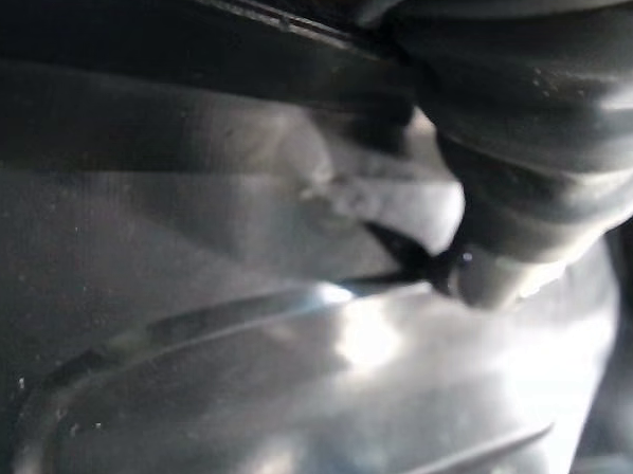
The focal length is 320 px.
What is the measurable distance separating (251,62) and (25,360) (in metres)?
0.087

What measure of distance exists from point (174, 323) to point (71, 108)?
0.185 feet

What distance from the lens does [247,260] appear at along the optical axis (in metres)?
0.094

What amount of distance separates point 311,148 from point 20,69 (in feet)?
0.220

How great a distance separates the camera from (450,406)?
0.136 metres

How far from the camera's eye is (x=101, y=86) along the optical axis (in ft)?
0.240

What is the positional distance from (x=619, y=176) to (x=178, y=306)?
0.351 feet

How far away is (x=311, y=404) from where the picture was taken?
10.9cm

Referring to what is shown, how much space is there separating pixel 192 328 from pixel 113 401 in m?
0.026

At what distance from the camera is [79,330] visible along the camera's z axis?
0.264 ft

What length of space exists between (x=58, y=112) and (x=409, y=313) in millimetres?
119

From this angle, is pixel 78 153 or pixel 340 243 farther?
pixel 340 243

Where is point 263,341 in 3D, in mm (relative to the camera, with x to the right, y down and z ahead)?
(-16, 32, 99)

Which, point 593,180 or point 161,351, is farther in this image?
point 161,351

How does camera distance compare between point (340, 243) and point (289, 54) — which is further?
point (340, 243)

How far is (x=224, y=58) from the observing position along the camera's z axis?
0.071m

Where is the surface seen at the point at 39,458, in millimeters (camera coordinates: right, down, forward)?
(-68, 55, 78)

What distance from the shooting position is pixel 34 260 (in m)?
0.074

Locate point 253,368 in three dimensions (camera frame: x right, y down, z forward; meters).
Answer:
(-0.019, 0.041, 0.099)

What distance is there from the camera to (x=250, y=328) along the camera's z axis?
9.7 cm

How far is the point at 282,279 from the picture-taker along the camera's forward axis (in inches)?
3.91
